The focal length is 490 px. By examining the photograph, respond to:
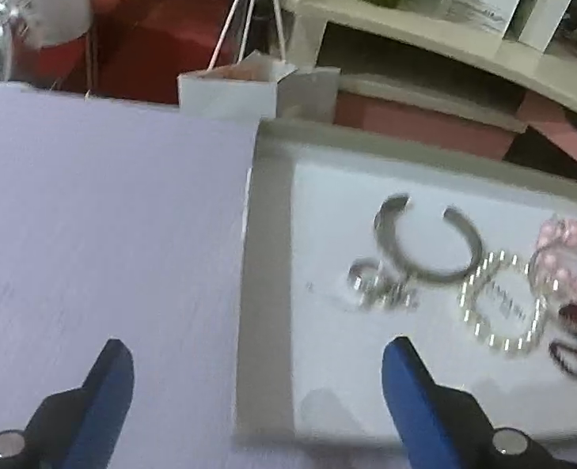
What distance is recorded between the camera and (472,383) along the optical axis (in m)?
0.222

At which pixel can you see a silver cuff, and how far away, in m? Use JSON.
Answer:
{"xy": [428, 236], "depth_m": 0.286}

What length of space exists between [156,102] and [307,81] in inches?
7.84

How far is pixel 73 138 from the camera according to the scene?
282 mm

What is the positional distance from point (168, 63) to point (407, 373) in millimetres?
554

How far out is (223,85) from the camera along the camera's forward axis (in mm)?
523

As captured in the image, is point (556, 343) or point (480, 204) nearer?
point (556, 343)

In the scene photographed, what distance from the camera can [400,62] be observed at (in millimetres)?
667

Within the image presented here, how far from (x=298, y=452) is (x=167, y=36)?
51.1cm

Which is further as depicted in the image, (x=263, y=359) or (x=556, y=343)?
(x=556, y=343)

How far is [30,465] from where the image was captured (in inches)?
2.56

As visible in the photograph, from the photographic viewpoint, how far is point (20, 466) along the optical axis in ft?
0.211

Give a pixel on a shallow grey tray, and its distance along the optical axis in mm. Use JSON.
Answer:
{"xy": [262, 315], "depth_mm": 223}

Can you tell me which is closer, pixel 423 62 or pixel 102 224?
pixel 102 224

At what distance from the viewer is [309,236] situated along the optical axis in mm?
267

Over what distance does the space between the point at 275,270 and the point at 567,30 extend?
81.9 centimetres

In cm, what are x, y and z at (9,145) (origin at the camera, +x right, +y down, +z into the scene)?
(-17.4, -5.6, 26.6)

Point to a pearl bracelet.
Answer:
(499, 307)

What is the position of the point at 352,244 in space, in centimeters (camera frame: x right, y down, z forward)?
(3.5, 0.6, 26.8)

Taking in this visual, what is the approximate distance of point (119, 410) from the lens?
0.099 meters
